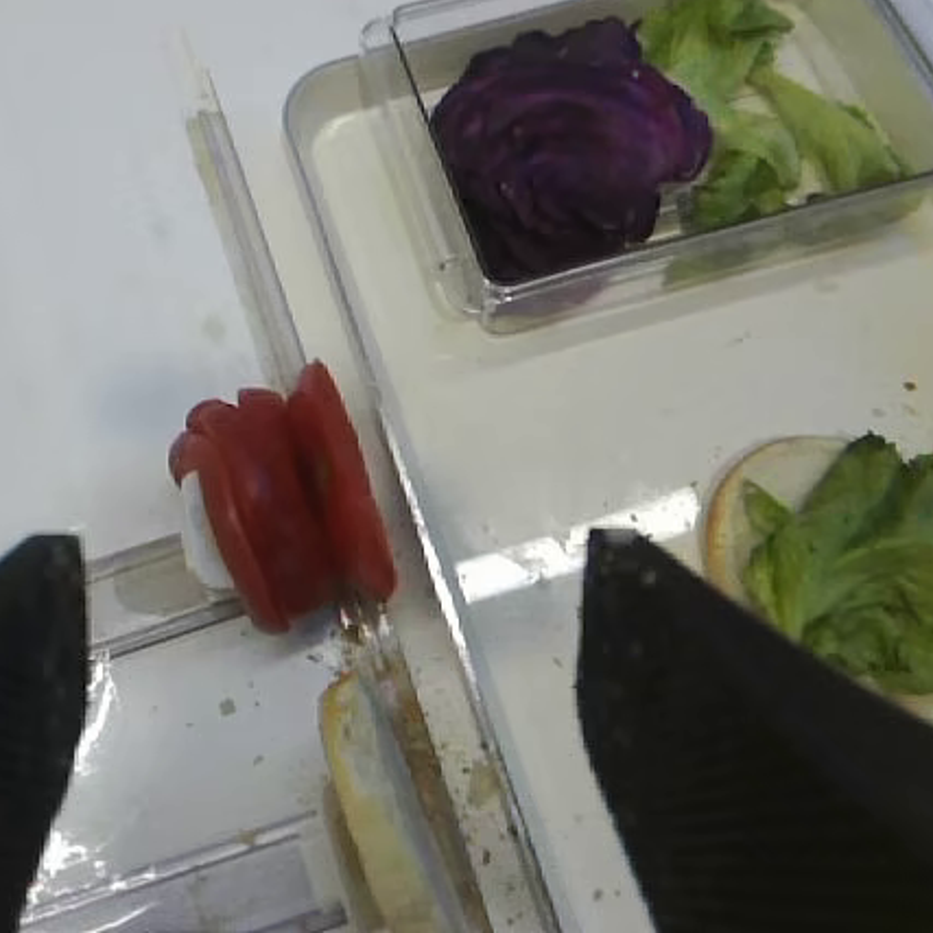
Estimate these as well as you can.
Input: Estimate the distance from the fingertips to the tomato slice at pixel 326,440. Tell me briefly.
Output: The tomato slice at pixel 326,440 is 21.8 centimeters away.
